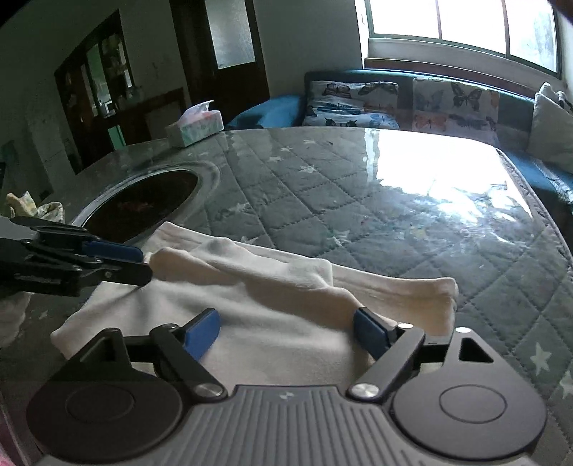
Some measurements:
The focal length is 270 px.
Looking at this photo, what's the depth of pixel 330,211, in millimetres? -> about 273 mm
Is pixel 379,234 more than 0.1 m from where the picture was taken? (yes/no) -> yes
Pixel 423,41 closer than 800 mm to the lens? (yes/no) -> no
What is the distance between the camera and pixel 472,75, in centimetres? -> about 136.7 cm
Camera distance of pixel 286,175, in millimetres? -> about 352 mm
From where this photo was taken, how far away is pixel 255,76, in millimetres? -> about 1980 mm
